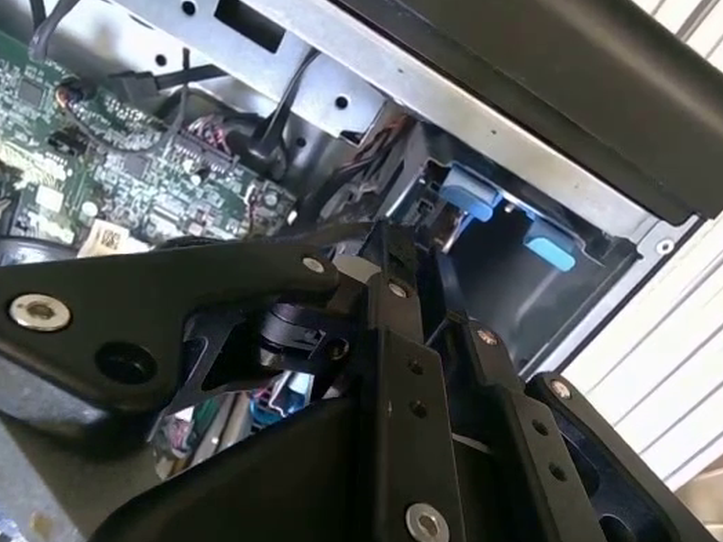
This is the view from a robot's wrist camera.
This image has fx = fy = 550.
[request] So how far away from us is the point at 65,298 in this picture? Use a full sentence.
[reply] The distance between the lens and the point at 65,298 is 2.9 inches.
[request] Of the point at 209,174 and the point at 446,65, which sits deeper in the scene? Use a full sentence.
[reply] Given the point at 209,174 and the point at 446,65, the farther one from the lens is the point at 209,174.
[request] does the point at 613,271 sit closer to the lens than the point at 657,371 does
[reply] Yep
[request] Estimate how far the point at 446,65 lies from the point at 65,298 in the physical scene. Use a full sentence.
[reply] The distance from the point at 65,298 to the point at 446,65 is 3.9 inches.
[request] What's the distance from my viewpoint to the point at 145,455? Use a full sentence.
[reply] From the viewpoint of this photo, the point at 145,455 is 2.8 inches away.
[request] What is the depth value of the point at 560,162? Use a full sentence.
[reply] The z-distance from the camera to the point at 560,162 is 5.6 inches.
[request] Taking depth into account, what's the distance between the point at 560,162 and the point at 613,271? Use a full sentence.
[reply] A string stretched from the point at 560,162 to the point at 613,271 would measure 1.8 inches.
